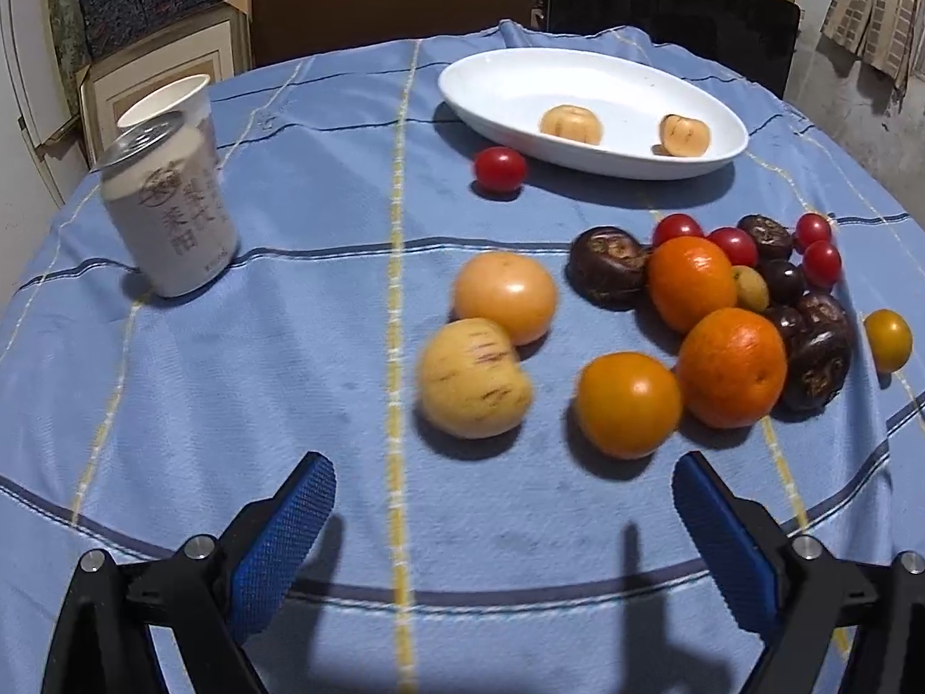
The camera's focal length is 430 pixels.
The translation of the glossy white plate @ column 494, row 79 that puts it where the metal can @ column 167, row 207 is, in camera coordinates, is 152 millimeters left, 176 millimeters down and 194 millimeters back.
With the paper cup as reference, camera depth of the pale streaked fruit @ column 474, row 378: closer.
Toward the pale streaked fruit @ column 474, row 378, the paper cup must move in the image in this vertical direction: down.
